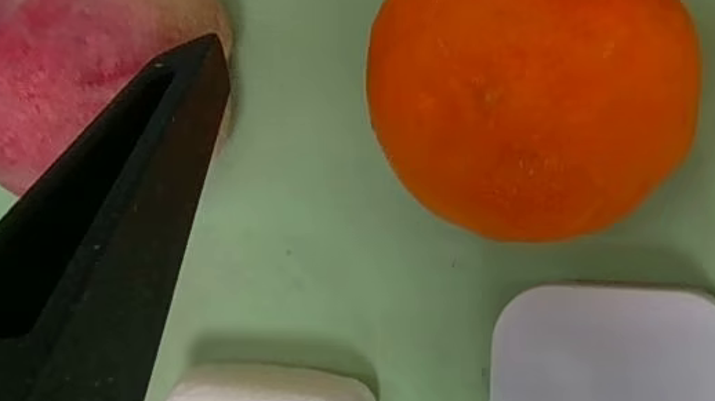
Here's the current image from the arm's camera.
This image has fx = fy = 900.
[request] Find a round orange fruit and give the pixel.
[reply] x=532, y=76
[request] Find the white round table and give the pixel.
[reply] No white round table in this image
